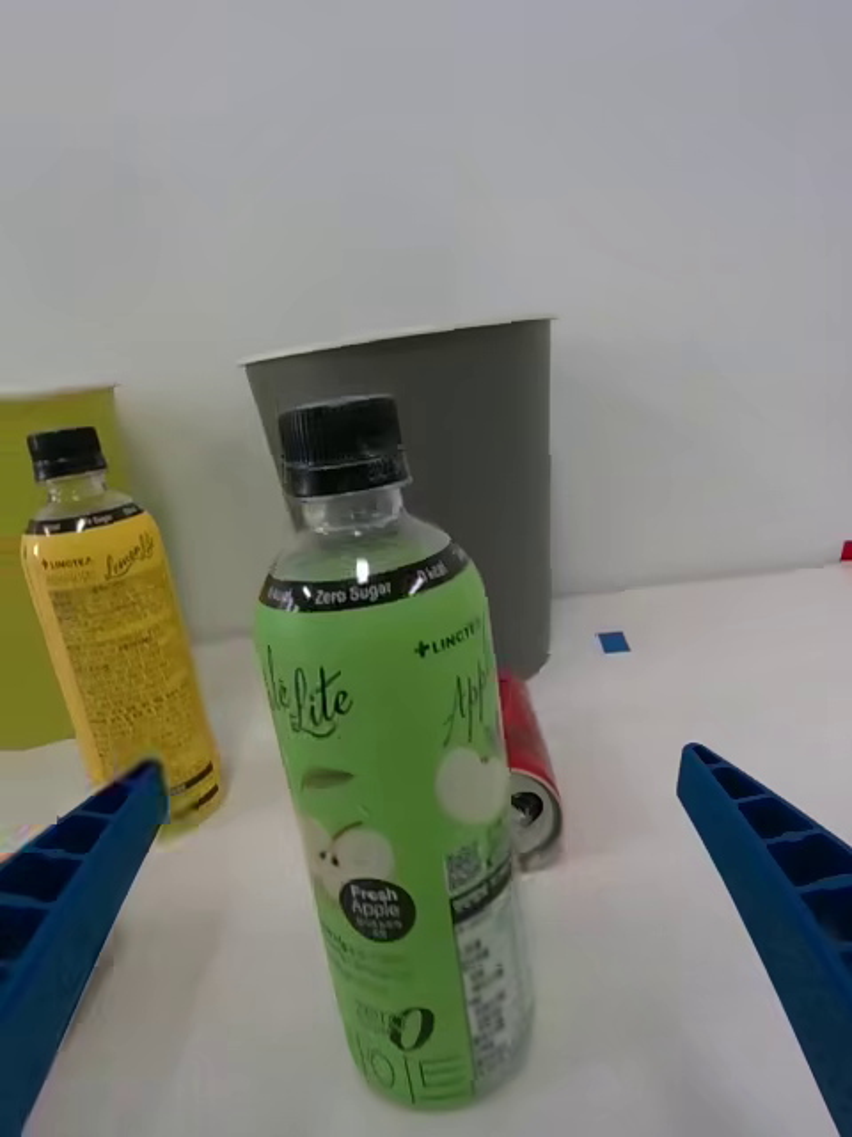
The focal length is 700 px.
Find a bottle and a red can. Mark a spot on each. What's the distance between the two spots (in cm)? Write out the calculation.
Bottle: at (377, 661), depth ≈ 16.2 cm
Red can: at (536, 807), depth ≈ 29.1 cm
Gap across the image ≈ 9.7 cm
Depth gap = 29.1 - 16.2 = 12.9 cm
Distance = √(gap across the image² + depth gap²) = √(9.7² + 12.9²) = 16.1 cm
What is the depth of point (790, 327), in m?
0.53
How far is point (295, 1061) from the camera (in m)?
0.23
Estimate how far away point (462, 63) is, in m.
0.48
